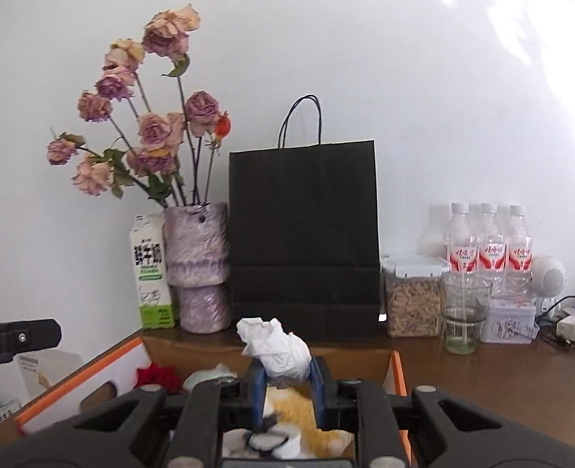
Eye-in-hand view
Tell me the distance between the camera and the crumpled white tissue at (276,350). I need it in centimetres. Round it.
Approximately 13 cm.
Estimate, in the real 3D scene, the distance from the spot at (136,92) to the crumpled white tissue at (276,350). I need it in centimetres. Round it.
Approximately 79 cm.
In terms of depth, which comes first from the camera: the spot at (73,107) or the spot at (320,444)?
The spot at (320,444).
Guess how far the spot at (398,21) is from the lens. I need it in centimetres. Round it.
Approximately 59 cm.
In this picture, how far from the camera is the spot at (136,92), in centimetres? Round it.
Approximately 72 cm.
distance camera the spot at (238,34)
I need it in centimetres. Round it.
Approximately 66 cm.
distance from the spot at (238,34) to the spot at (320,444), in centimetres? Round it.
Approximately 75 cm.
